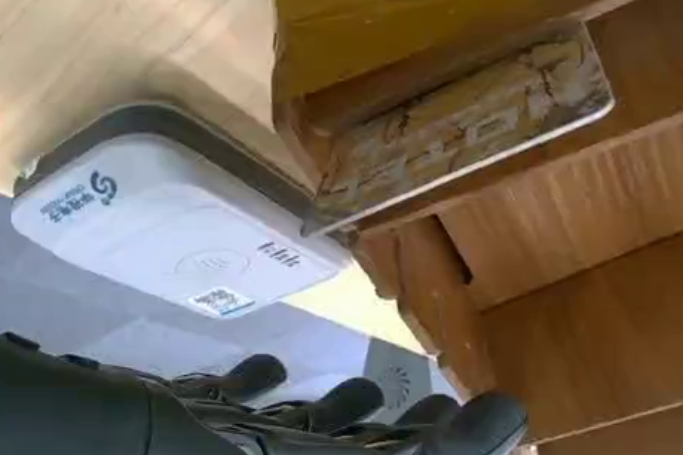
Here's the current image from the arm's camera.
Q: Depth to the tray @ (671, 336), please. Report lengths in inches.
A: Around 7.6in.
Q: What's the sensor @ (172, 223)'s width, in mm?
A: Around 123mm.
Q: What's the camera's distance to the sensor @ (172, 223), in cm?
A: Around 24.4cm.
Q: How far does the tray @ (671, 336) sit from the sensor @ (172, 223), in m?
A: Around 0.176m.
